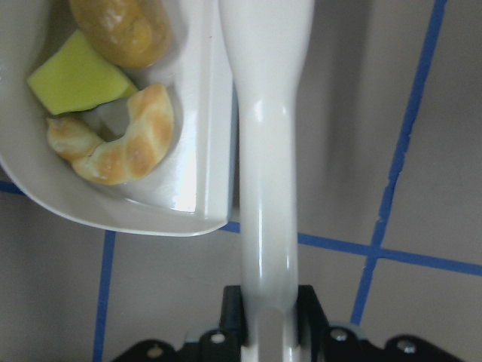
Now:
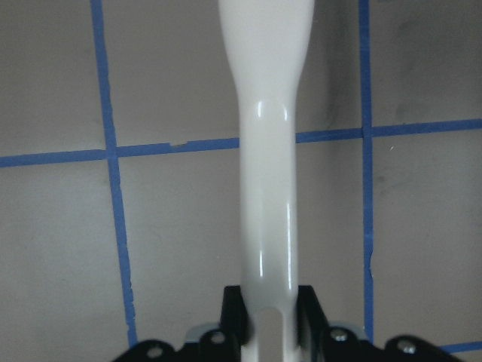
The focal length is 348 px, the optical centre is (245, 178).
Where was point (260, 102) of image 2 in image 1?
moved
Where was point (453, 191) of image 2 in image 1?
out of view
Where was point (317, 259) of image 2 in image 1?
out of view
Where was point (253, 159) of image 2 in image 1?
moved
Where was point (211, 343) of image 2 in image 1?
on the gripper
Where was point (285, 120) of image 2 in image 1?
moved
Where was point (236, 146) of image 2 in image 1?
out of view
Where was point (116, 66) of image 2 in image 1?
out of view
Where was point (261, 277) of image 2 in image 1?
moved
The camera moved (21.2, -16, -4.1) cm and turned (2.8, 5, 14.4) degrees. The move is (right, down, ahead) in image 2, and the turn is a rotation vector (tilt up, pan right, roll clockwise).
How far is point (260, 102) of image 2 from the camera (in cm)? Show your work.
In image 1: it moved, so can't triangulate
Estimated depth ≈ 14.1 cm
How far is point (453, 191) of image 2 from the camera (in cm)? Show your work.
In image 1: out of view, so can't triangulate
Estimated depth ≈ 35.3 cm
